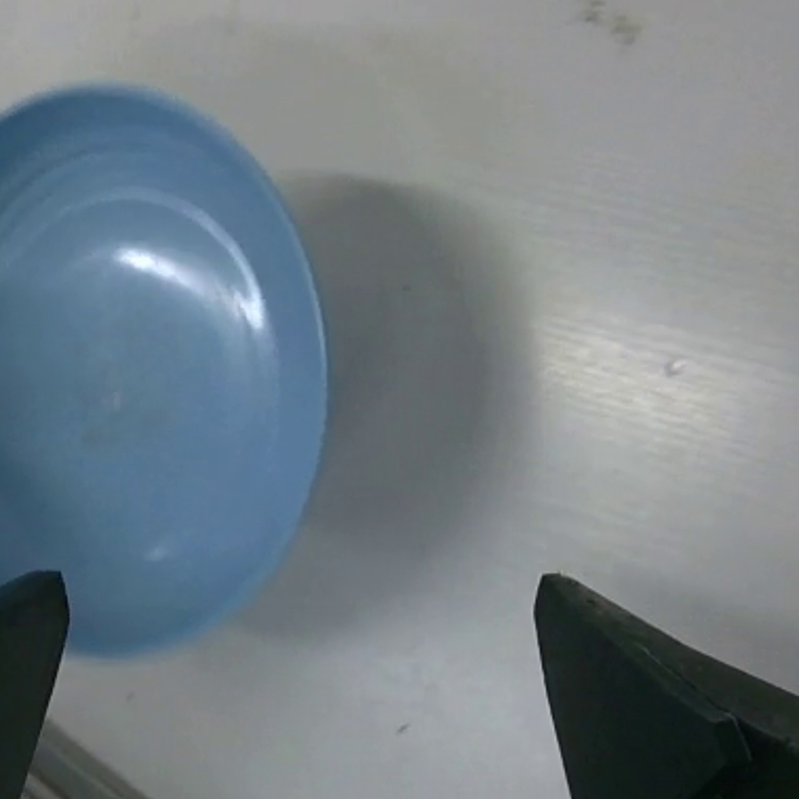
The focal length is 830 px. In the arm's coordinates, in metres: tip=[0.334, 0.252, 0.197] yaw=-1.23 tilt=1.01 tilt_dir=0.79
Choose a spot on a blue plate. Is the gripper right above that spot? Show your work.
Blue plate: pixel (102, 304)
Going straight down, the gripper lands at: (598, 541)
Gap right in the image ~ -0.158 m
Gap up in the image ~ 0.088 m
Image right, in the arm's axes = (cos(yaw), sin(yaw)) = (cos(-1.23), sin(-1.23)) = (0.334, -0.942)
Image up, in the arm's axes = (-sin(yaw), cos(yaw)) = (0.942, 0.334)
Move = gap right * image right + gap up * image up = -0.158 * (0.334, -0.942) + 0.088 * (0.942, 0.334) = (0.030, 0.178) m
New position = tip + move = (0.334, 0.252) + (0.030, 0.178) = (0.364, 0.430) m
Distance to move = sqrt(0.030**2 + 0.178**2) = 0.181 m
Lined up (within 0.02 m)? 0.181 >= 0.02, so no
